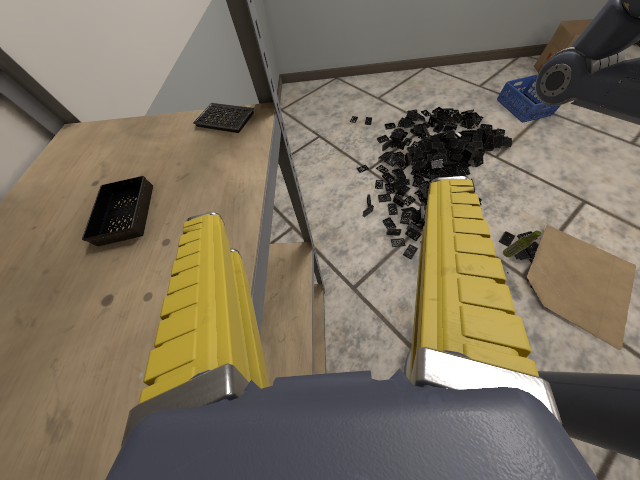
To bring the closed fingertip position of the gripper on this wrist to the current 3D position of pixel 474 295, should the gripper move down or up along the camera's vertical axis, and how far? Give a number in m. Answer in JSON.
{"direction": "down", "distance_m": 0.026}

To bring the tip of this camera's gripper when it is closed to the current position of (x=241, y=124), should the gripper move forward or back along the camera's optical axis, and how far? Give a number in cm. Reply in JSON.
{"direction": "forward", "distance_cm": 24.6}

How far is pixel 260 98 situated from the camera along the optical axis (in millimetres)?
428

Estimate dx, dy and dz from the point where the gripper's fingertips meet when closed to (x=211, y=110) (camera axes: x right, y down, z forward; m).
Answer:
(-0.206, -0.232, 0.276)

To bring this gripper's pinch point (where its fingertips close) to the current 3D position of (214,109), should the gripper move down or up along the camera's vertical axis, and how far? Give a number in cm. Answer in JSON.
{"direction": "up", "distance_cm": 23.4}

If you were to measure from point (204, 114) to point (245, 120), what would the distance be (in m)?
0.085

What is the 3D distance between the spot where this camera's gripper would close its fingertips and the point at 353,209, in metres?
1.681

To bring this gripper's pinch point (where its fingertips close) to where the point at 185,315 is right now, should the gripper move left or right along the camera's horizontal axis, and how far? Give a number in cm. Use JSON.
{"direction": "left", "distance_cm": 4.9}

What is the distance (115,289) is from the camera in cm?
27.2

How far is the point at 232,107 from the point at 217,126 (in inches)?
2.22

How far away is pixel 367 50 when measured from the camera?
2.514 metres

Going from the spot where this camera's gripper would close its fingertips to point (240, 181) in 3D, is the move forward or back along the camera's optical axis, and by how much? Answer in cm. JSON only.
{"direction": "forward", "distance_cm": 19.2}

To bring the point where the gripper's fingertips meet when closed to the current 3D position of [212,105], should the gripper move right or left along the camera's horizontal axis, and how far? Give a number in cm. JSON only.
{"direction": "left", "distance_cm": 20.8}

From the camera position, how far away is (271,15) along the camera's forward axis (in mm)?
2248

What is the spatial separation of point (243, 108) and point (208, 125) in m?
0.071

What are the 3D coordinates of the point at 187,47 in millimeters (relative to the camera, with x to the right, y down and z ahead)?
(-543, -789, 927)

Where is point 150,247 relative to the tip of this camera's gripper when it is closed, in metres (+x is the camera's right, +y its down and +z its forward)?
(-0.225, 0.020, 0.150)

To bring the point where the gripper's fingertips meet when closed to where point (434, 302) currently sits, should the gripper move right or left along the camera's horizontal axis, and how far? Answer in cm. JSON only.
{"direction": "right", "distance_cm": 3.1}

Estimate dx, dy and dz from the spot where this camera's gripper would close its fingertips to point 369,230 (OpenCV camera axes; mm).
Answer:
(366, -61, 1540)

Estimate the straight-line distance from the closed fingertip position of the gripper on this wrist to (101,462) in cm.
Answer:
28.1
